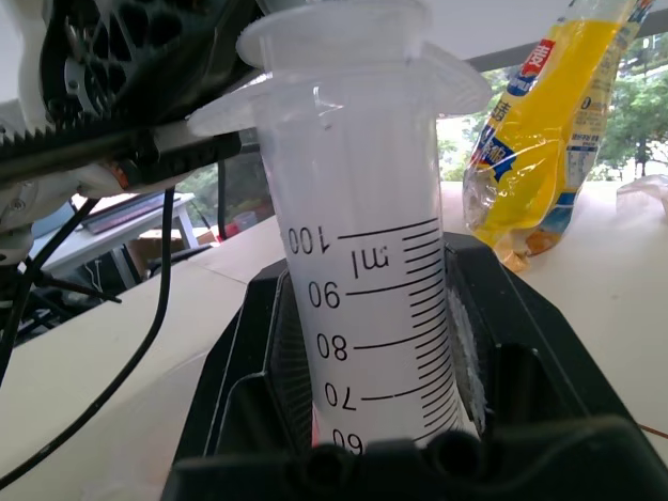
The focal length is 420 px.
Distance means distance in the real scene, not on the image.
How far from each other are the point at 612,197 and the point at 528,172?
0.789 feet

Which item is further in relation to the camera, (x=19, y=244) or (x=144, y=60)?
(x=19, y=244)

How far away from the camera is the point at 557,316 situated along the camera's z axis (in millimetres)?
66

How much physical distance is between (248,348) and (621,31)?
38.4 centimetres

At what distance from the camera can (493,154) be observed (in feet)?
1.255

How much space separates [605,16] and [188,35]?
0.346m

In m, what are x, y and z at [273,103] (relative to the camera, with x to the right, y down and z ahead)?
(-0.010, -0.025, 0.072)

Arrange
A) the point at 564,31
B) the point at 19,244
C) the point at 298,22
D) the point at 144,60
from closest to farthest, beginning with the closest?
the point at 298,22
the point at 144,60
the point at 19,244
the point at 564,31

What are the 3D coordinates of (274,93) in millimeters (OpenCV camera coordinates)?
(-10, -27, 71)

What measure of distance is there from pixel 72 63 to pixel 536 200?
371 millimetres

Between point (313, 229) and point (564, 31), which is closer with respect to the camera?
point (313, 229)

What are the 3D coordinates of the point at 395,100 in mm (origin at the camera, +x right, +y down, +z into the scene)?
(10, -25, 70)

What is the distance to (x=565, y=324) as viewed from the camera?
0.216ft

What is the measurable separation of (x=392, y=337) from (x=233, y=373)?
29 mm

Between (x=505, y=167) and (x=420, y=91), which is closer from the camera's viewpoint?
(x=420, y=91)

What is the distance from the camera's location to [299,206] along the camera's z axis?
0.075 metres

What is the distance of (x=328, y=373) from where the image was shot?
0.268 ft

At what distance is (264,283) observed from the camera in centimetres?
8.2

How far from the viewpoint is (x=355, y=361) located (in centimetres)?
7.9

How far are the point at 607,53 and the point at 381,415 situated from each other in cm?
36.7

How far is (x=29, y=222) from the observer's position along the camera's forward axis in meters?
0.197

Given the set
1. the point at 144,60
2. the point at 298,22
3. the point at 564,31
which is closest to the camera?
the point at 298,22

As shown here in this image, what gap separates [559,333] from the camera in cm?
6.6
